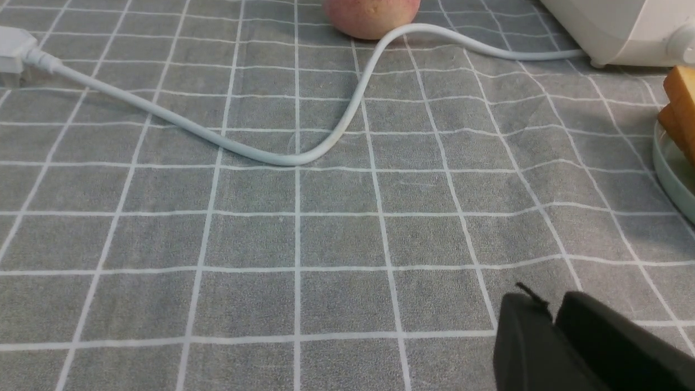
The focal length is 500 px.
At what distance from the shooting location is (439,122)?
359 millimetres

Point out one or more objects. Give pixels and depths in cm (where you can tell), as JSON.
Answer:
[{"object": "pink peach", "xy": [371, 14], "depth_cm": 39.1}, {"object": "grey checked cloth worktop", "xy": [215, 228], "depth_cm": 25.8}, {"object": "white cord", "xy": [304, 157]}]

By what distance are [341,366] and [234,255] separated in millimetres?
76

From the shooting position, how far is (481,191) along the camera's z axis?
0.31 meters

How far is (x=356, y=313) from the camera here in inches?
9.25

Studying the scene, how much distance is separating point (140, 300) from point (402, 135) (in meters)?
0.20

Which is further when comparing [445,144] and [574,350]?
[445,144]

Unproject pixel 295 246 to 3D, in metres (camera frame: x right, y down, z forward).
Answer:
(-0.027, 0.026, 0.258)

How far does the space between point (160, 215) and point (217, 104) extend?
106 millimetres

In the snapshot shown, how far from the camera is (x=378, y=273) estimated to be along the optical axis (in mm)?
254

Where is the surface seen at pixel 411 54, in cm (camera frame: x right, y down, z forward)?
(5.4, -11.8, 42.0)

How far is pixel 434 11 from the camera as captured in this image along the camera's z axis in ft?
1.58

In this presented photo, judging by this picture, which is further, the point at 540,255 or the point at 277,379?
the point at 540,255

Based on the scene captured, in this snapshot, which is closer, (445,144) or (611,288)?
(611,288)

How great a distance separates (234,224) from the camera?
26.2cm

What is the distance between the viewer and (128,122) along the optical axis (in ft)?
1.01

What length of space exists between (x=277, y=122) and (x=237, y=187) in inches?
2.63

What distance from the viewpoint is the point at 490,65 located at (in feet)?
1.38
